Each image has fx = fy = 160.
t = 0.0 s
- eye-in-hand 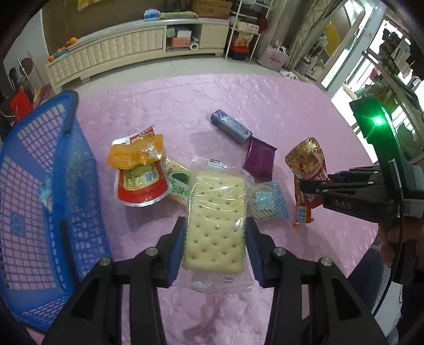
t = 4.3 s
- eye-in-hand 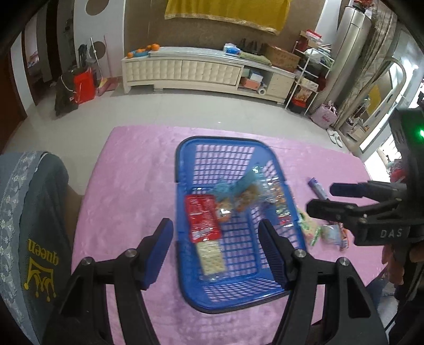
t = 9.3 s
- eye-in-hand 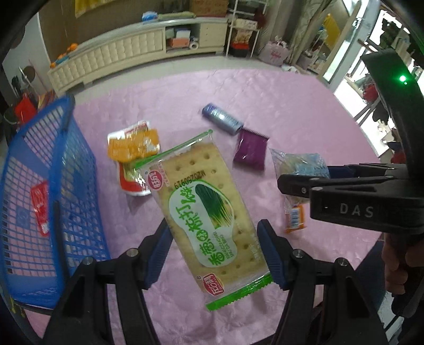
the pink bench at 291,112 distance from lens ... 31.3 centimetres
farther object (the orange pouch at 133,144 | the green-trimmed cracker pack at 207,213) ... the orange pouch
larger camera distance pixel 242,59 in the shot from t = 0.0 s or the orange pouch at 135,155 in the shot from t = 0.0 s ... pixel 242,59 in the shot from t = 0.0 s
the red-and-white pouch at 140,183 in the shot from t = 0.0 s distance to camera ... 18.6 centimetres
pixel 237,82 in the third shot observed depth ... 33.7 centimetres
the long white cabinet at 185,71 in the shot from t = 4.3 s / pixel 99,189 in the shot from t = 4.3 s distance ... 127.3 centimetres
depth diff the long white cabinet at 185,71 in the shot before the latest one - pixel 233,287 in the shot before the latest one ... 95.3 centimetres
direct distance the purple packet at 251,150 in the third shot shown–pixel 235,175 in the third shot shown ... 4.9 centimetres
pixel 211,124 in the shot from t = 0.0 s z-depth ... 27.4 centimetres
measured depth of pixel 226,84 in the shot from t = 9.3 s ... 32.8 centimetres
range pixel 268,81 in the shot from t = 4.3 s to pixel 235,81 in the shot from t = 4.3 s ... 33.6 centimetres
